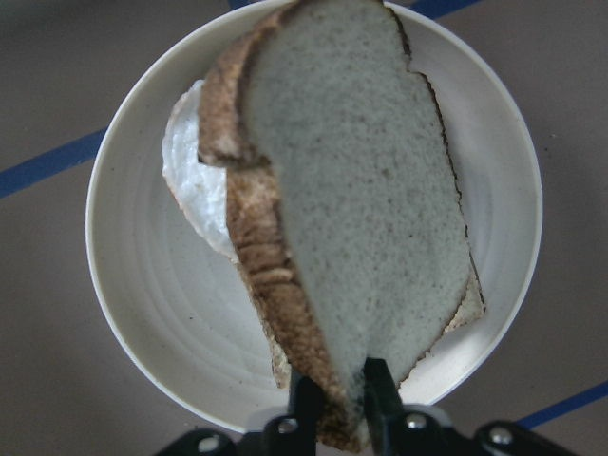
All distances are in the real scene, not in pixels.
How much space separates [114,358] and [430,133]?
185 mm

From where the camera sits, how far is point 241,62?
0.390 ft

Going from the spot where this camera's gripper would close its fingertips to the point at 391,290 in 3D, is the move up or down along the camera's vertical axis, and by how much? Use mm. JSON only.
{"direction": "up", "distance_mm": 36}

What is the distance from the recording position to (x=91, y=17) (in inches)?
7.22

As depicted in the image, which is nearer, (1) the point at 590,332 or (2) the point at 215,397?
(2) the point at 215,397

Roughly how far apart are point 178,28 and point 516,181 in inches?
6.47

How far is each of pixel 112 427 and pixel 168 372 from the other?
6.2 centimetres

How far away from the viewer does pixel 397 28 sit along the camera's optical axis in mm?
168

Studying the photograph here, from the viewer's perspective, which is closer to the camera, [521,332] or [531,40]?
[531,40]

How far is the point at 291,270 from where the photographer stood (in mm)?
123

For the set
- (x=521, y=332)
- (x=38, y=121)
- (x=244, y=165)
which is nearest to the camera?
(x=244, y=165)

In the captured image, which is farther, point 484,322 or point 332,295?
point 484,322

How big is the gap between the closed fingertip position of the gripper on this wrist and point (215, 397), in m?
0.076

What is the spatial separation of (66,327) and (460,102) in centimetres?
21.3

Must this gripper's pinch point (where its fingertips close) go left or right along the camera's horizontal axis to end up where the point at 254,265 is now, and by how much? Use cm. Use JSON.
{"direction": "left", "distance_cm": 2.7}

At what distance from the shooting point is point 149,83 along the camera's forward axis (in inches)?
6.60

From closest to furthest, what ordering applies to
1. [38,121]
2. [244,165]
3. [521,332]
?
[244,165] < [38,121] < [521,332]

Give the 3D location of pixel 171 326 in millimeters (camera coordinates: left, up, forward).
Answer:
(63, -46, 207)

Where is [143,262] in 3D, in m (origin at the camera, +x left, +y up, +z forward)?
(0.073, -0.016, 0.199)

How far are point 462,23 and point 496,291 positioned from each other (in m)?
0.127

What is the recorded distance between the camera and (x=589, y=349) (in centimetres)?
25.4

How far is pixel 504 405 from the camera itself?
256 mm

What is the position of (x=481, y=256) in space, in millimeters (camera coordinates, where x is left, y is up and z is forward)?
(-87, -14, 219)

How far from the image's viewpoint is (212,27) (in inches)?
6.38

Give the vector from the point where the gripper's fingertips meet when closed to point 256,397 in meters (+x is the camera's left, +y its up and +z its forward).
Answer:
(0.036, -0.026, 0.057)

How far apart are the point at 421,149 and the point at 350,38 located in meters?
0.055

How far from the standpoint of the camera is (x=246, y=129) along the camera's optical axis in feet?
0.387
